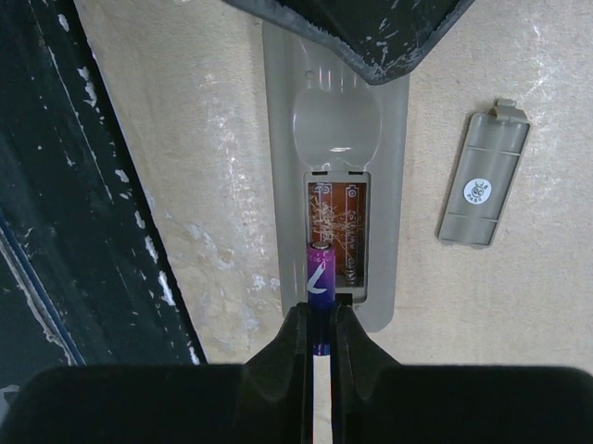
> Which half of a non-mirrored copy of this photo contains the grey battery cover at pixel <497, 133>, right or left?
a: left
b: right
b
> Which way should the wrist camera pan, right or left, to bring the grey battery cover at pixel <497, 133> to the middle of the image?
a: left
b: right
b
